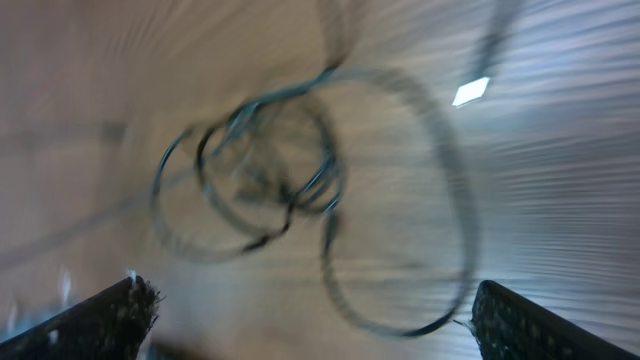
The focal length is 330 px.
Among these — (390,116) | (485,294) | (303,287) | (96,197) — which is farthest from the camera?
(96,197)

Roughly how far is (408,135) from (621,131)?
0.12 metres

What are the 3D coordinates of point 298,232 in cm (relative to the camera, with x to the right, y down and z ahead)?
(-1.8, 5.3, 32.2)

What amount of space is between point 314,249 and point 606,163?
227 mm

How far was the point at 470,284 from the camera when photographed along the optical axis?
9.30 inches

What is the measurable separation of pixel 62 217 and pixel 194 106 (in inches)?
22.30

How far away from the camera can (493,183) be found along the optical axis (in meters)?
0.21

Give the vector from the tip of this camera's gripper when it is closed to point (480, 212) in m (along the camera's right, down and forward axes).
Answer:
(0.113, -0.011, 0.128)

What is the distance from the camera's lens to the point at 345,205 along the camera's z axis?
28.5 centimetres

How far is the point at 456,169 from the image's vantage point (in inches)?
8.92

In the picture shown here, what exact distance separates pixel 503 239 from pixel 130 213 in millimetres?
523

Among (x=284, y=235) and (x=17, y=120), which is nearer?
(x=284, y=235)

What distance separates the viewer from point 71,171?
2.062 feet

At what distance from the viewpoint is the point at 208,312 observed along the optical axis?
1.466ft

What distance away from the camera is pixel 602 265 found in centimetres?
19.1

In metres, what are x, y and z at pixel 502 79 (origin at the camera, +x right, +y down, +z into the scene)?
(0.115, -0.062, 0.200)

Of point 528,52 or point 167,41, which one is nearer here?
point 528,52

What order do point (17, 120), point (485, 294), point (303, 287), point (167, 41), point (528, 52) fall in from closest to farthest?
point (485, 294), point (528, 52), point (303, 287), point (167, 41), point (17, 120)

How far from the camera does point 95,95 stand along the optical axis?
1.671ft

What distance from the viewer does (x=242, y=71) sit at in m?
0.32

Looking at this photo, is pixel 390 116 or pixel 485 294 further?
pixel 390 116

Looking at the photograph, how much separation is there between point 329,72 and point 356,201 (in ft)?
0.36

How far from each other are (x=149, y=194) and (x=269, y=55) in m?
0.30

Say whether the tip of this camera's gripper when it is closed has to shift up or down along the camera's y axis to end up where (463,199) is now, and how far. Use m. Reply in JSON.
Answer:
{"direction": "up", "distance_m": 0.020}

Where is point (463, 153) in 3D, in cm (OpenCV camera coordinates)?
(10.0, -1.7, 22.2)

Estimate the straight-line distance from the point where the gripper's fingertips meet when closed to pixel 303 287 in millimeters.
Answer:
251

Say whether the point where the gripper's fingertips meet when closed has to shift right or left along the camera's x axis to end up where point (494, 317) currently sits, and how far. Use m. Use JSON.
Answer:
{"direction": "right", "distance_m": 0.047}
